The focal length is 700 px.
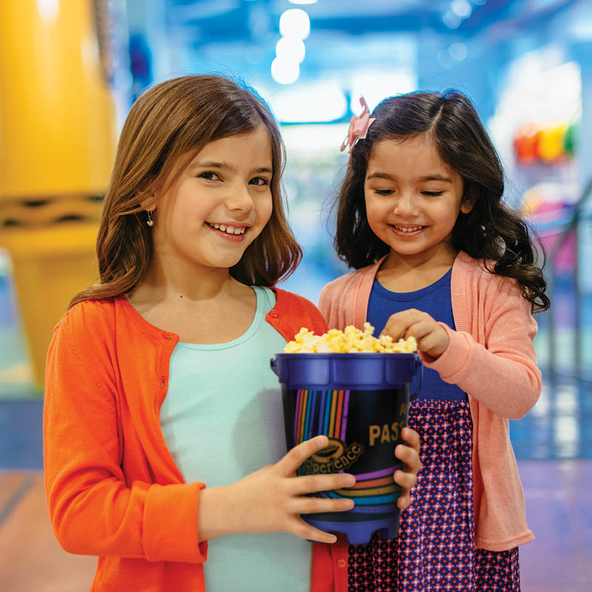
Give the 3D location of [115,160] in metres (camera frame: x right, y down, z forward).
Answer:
(-0.29, -0.22, 1.14)

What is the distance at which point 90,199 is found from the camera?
4.02m

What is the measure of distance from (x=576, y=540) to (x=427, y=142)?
1.56 meters

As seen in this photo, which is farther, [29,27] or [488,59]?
[488,59]

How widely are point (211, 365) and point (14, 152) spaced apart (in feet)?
11.1

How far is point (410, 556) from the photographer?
1.21 m

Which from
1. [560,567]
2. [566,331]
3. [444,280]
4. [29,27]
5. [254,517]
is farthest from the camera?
[566,331]

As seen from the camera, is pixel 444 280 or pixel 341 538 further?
pixel 444 280

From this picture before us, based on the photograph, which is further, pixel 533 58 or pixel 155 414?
pixel 533 58

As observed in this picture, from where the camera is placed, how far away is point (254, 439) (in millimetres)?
1024

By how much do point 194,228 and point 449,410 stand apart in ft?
1.91

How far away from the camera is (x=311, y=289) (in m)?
10.1

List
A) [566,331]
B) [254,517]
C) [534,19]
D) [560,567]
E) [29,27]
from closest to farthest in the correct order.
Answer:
[254,517] < [560,567] < [29,27] < [566,331] < [534,19]

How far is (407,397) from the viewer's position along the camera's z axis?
92cm

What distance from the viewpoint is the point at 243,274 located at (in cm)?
124

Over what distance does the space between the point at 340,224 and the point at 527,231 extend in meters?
0.40

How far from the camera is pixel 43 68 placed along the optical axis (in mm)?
3984

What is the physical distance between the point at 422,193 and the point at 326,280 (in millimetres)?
9489

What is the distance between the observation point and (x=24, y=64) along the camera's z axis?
3.95 meters

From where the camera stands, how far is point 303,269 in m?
10.7

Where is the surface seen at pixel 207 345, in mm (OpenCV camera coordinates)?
(-133, 74, 1055)

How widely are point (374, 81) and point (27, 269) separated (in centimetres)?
657

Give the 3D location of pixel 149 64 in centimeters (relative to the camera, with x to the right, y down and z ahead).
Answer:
(-110, -174, 526)
